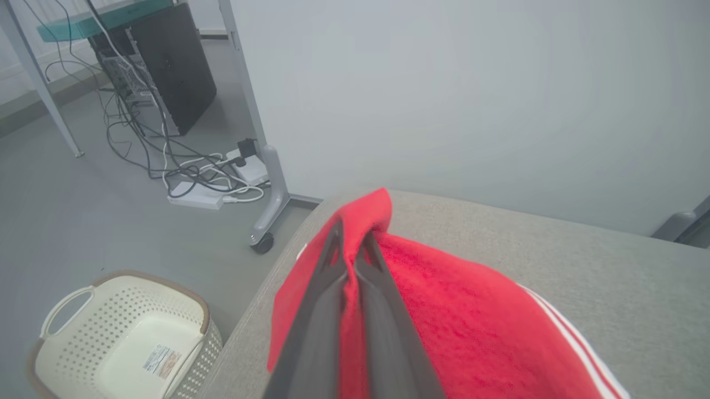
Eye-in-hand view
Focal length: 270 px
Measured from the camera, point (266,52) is 21.4 inches away.
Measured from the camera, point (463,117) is 20.6 inches away.
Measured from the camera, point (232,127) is 52.6 inches away.
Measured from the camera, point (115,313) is 23.3 inches away.
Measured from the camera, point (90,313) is 21.6 inches away.
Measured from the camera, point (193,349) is 17.5 inches away.
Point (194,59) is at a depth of 54.6 inches.
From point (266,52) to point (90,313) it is 25.8 inches.
